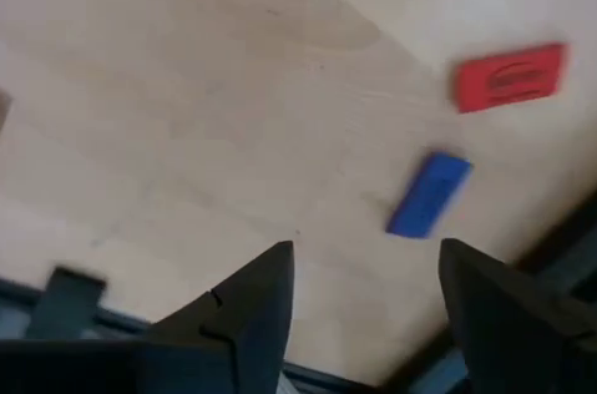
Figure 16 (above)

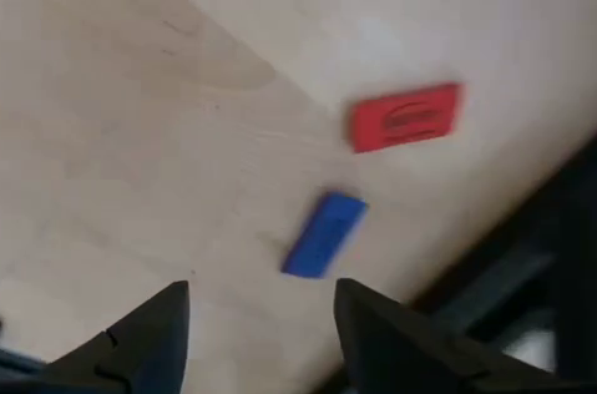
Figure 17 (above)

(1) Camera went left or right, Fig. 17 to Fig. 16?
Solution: Left
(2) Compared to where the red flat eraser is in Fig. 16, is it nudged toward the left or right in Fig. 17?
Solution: Left
